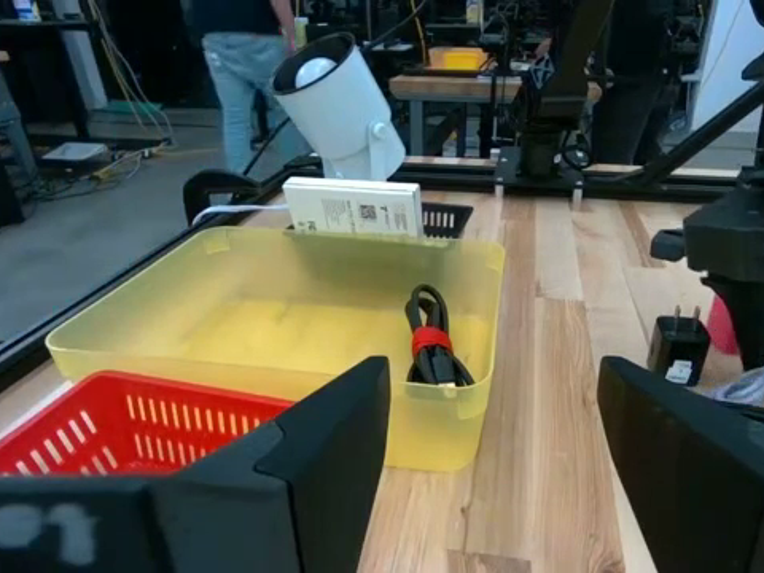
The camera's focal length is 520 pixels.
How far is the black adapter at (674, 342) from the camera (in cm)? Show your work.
Real span ~ 3.6 cm
Edges: (653, 337), (707, 350)
Apparent span = sqrt((707 - 653)**2 + (350 - 337)**2) = 56 px
Depth = focal length * real span / apparent span = 520 * 3.6 / 56 = 33.4 cm
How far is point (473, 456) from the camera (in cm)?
29.2
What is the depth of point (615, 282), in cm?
50.1
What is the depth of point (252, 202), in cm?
65.5
